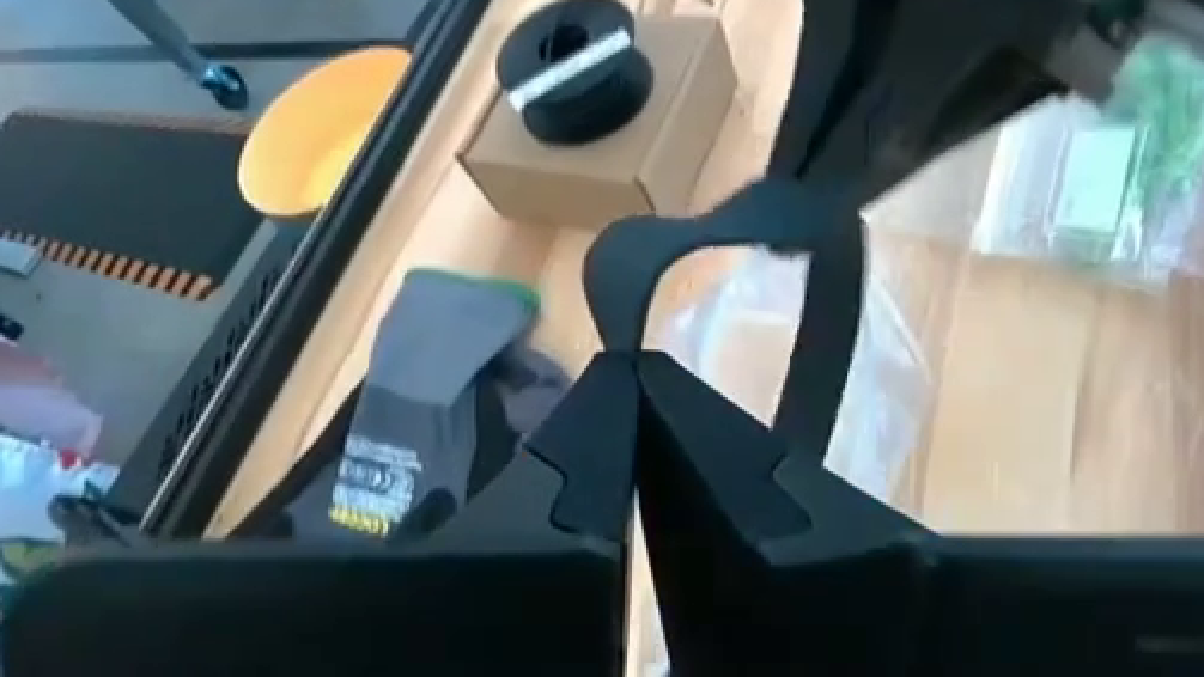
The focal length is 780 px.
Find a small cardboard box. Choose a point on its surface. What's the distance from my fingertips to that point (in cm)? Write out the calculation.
Where the fingertips would meet: at (637, 393), depth ≈ 11.0 cm
Small cardboard box: at (568, 187), depth ≈ 37.0 cm
Forward = object depth - fingertip depth = 37.0 - 11.0 = 26.0 cm
Right of the fingertips ≈ -0.9 cm
Down from the fingertips ≈ -5.2 cm
Distance = sqrt(forward^2 + right^2 + down^2) = sqrt(26.0^2 + (-0.9)^2 + (-5.2)^2) = 26.5 cm
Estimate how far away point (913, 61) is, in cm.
16.2
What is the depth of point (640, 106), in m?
0.363
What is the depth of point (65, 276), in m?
2.063
